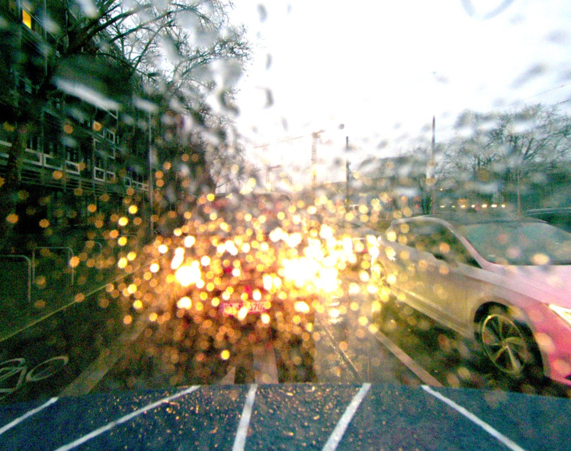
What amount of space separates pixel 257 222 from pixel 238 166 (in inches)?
1798

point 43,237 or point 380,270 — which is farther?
point 43,237

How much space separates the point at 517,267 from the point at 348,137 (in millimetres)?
35455

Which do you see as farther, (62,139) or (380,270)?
(62,139)

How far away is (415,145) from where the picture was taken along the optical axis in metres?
72.4

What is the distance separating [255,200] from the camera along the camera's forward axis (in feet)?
17.5

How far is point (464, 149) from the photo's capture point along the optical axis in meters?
60.1

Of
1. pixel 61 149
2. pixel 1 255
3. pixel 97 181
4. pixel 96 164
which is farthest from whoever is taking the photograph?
pixel 96 164

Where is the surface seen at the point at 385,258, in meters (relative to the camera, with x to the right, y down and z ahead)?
(1.56, 0.53, 5.52)

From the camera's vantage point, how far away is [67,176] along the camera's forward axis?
22.6 meters

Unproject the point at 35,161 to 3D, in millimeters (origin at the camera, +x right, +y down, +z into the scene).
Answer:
(-16590, -4195, 20396)

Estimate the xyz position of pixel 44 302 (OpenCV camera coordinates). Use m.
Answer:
(-4.75, 1.50, 6.14)

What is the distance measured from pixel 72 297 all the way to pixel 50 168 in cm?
1835

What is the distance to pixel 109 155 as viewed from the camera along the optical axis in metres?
30.0

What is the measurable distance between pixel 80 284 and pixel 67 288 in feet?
1.13

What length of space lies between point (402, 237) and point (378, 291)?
1020 millimetres

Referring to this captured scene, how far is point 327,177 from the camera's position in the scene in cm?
4326

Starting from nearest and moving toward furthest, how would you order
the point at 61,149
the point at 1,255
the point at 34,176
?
1. the point at 1,255
2. the point at 34,176
3. the point at 61,149

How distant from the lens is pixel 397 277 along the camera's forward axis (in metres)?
5.09

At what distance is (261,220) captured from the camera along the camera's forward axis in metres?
5.36

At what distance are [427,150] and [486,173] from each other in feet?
58.7

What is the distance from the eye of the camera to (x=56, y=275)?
872cm

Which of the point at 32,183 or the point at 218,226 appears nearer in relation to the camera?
the point at 218,226
